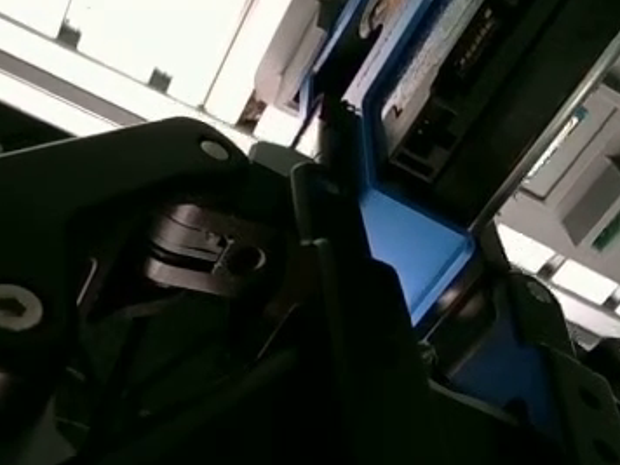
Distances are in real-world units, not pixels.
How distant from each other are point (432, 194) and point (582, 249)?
0.611ft

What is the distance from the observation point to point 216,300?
10.9cm

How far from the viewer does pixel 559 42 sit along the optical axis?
110 mm

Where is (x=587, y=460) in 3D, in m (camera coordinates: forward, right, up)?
(0.082, 0.033, -0.027)

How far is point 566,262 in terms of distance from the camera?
1.059ft

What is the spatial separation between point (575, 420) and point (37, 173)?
0.076 meters

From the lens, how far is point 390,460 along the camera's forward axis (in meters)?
0.068

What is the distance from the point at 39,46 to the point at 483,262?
0.223m

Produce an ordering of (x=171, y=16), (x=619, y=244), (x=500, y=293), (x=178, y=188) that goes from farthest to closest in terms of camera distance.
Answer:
(x=619, y=244) → (x=171, y=16) → (x=500, y=293) → (x=178, y=188)

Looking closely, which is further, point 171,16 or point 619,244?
point 619,244

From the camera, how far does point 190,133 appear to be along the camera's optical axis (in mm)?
111

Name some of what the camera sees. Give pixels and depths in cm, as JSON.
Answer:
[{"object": "disk", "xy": [467, 14], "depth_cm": 11.6}]

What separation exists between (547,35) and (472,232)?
0.036 meters

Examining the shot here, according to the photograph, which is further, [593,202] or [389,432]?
[593,202]

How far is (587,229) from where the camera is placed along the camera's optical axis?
28.2 cm

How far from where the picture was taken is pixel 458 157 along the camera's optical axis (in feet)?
0.397

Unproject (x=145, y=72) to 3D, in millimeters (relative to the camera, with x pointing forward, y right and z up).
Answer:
(284, -67, 66)

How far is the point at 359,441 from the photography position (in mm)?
69
